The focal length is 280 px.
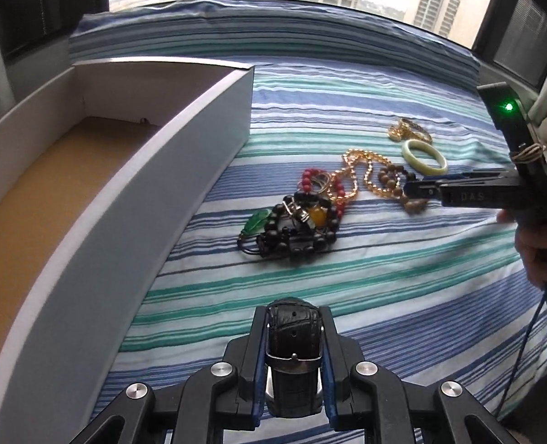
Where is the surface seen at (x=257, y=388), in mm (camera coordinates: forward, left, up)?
(74, 5, -50)

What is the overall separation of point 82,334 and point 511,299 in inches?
16.20

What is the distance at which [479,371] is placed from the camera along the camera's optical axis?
18.2cm

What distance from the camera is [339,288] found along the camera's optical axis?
233mm

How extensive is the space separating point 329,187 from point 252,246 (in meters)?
0.114

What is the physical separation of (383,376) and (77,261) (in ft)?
0.497

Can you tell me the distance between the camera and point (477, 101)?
0.666 metres

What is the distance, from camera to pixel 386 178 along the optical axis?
0.319 metres

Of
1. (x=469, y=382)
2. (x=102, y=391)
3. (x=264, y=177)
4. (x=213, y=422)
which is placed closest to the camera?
(x=213, y=422)

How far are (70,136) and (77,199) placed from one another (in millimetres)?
168

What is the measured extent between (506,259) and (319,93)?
41.0 cm

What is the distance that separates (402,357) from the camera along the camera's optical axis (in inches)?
7.64

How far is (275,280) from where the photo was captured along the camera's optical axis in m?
0.233

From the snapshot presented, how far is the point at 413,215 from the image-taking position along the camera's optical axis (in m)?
0.299

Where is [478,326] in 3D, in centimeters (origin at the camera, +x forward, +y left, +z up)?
(21.1, -20.5, -10.2)

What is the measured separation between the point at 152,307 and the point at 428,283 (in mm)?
254

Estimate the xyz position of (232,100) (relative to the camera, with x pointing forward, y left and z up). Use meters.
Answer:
(0.264, 0.043, 0.124)

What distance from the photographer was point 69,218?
0.250m

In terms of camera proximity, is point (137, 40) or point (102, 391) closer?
point (102, 391)

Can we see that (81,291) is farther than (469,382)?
No

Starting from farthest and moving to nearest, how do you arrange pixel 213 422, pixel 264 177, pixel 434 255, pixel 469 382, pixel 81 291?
1. pixel 264 177
2. pixel 434 255
3. pixel 469 382
4. pixel 81 291
5. pixel 213 422

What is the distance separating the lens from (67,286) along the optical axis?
0.117 meters

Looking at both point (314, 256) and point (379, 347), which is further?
point (314, 256)
